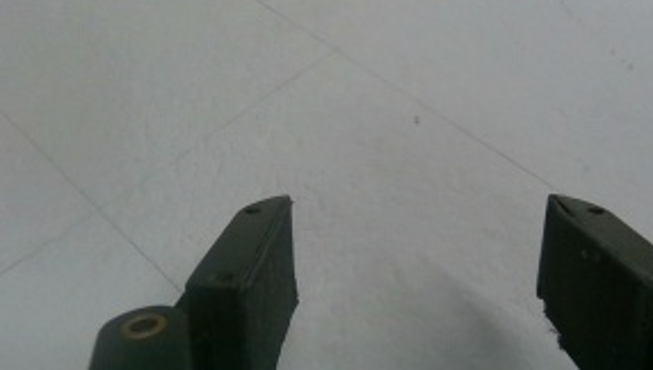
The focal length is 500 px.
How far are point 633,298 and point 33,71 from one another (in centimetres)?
18.2

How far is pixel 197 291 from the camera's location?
2.69 inches

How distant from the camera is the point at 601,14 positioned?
19.4 cm

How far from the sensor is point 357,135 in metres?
0.155

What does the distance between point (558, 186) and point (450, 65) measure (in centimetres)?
5.9

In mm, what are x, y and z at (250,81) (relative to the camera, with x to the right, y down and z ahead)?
(-25, -34, 169)

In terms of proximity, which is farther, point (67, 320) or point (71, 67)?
point (71, 67)

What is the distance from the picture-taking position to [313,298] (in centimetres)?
12.4

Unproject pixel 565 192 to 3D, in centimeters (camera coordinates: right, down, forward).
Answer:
(7.1, 0.2, 14.2)

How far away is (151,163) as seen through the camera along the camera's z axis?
149mm

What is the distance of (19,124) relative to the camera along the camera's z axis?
6.21 inches

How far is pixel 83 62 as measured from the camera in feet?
0.571

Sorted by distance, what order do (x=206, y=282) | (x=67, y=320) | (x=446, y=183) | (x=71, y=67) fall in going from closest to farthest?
(x=206, y=282) < (x=67, y=320) < (x=446, y=183) < (x=71, y=67)

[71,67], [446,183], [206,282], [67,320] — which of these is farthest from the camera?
[71,67]

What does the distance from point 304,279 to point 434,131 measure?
0.212ft

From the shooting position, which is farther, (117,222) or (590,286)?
(117,222)

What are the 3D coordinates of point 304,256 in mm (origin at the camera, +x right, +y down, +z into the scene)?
(-5, 19, 131)

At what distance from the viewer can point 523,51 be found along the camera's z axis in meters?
0.180

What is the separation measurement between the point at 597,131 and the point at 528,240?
53mm

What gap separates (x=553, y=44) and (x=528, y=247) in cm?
9.2

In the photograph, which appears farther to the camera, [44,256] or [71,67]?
[71,67]

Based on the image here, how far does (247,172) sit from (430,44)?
85mm

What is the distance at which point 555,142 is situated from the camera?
0.504ft
